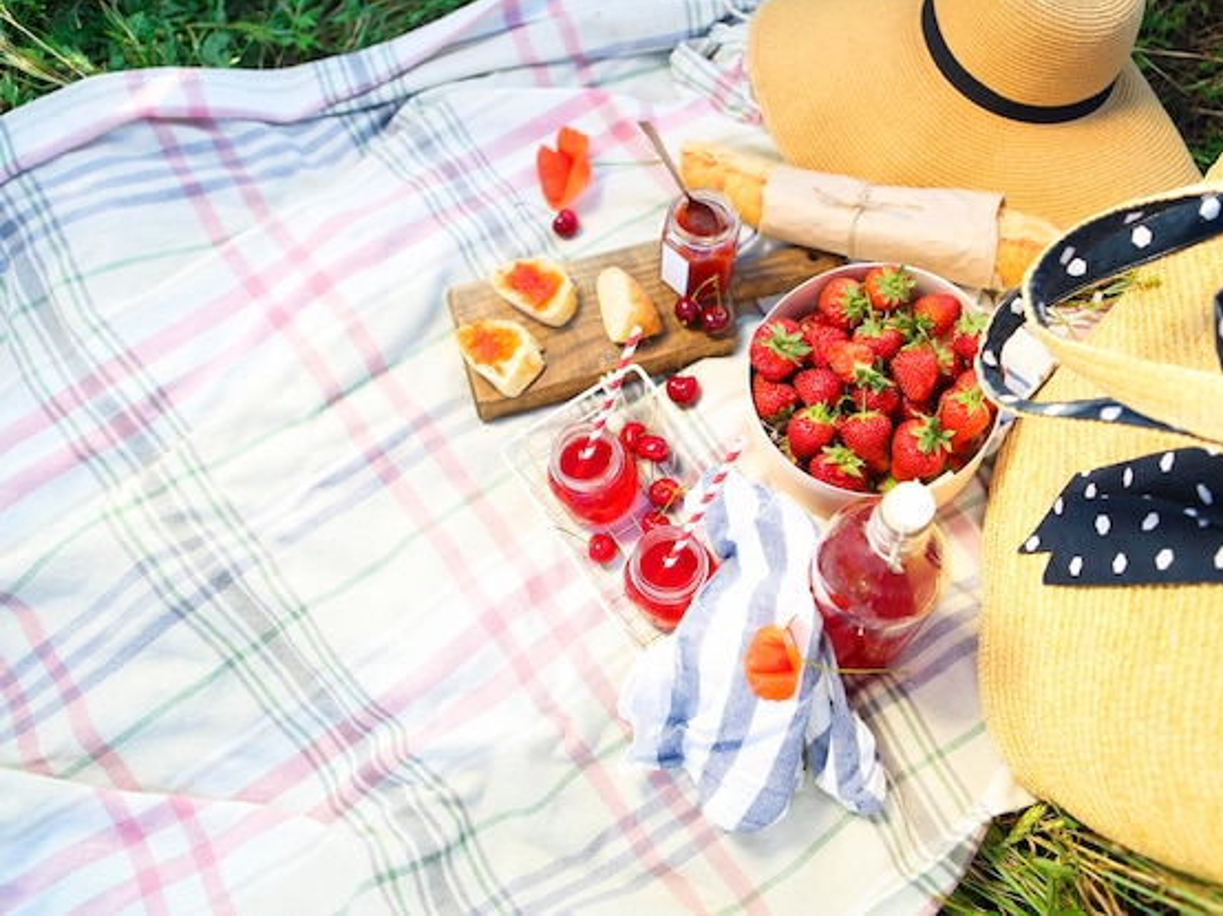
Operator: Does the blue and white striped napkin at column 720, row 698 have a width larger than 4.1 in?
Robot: yes
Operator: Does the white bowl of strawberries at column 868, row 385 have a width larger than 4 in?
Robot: yes
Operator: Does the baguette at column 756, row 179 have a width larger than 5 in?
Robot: no
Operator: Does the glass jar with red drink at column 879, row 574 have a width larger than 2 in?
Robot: yes
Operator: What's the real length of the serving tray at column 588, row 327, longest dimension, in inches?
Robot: 14.1 in
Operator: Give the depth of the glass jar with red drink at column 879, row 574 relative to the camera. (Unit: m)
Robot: 0.953 m
